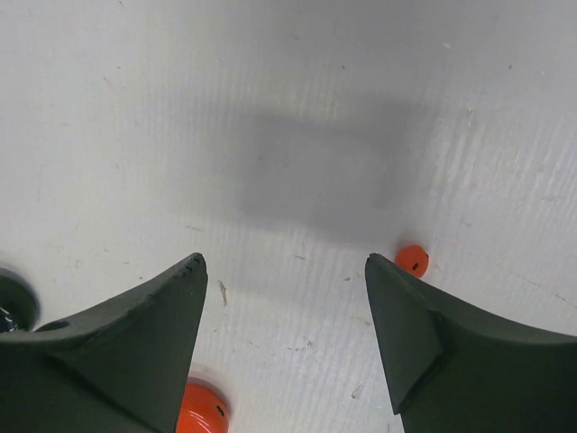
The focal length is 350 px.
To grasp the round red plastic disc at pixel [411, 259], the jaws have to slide right.
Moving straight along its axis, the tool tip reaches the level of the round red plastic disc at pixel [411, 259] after 1 centimetre.
